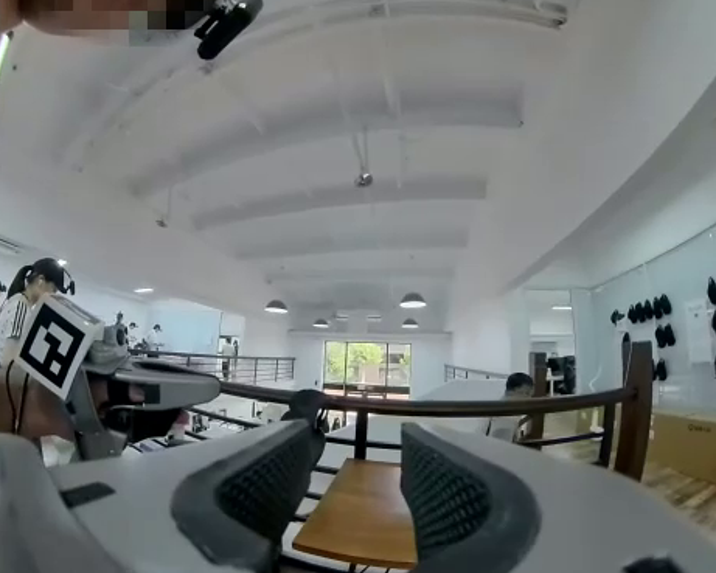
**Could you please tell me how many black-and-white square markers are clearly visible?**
There is one black-and-white square marker, on the left.

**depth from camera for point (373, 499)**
0.62m

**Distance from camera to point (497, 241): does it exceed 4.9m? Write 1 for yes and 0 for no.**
0

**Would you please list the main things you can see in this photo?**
The photo shows gripper jaws with dark textured pads, a brown wooden surface, railings, hanging lamps, a few people, a cardboard box, a window and dark items hanging on a wall.

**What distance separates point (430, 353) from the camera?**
6.13m

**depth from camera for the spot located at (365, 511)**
0.55m

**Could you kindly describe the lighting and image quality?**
The room is brightly lit, with daylight from the far window, and the wide-angle image is distorted and somewhat soft in its fine details.

